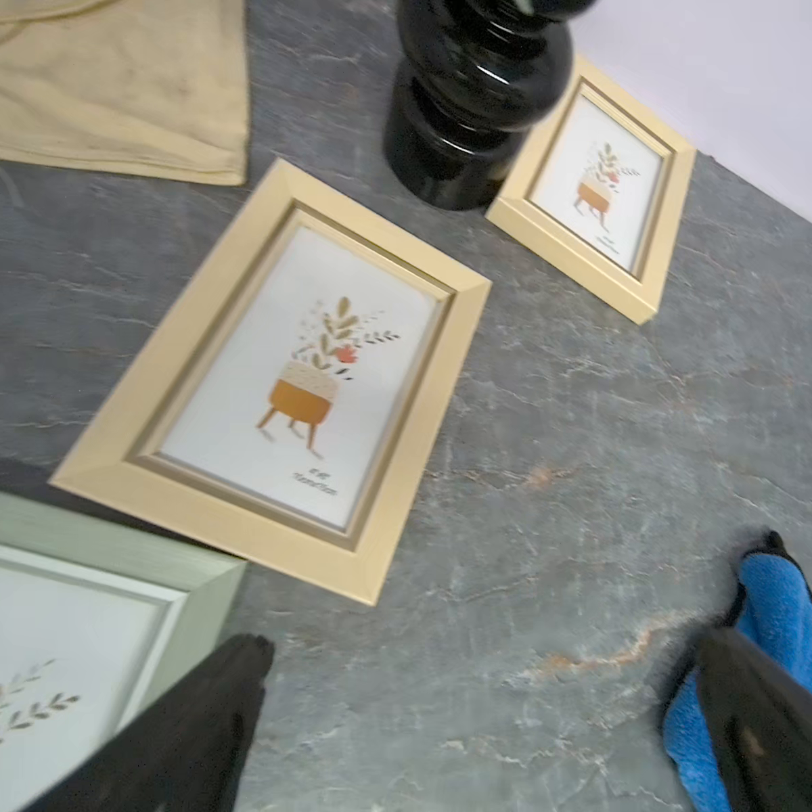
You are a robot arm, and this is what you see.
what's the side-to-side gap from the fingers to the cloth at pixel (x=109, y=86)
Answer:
Estimate: 198 millimeters left.
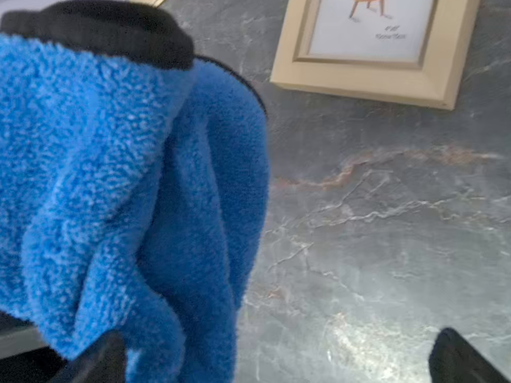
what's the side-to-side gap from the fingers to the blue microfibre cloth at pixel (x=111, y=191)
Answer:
Estimate: 45 millimeters left.
